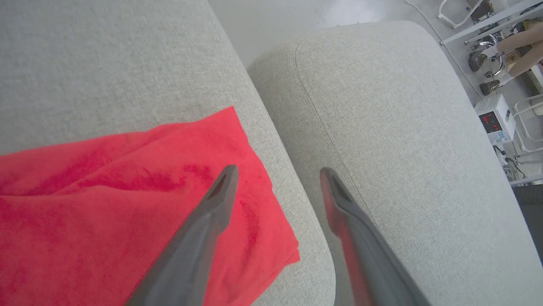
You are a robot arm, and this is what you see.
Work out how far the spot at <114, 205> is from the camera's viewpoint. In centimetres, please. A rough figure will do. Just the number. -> 13
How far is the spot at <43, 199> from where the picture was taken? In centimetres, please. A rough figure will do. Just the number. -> 12
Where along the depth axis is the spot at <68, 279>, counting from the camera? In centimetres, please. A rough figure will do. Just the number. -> 12
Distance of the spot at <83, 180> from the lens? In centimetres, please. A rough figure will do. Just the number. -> 13
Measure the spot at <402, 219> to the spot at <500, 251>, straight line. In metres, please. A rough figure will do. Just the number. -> 0.27
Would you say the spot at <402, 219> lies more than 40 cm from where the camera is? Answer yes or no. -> No
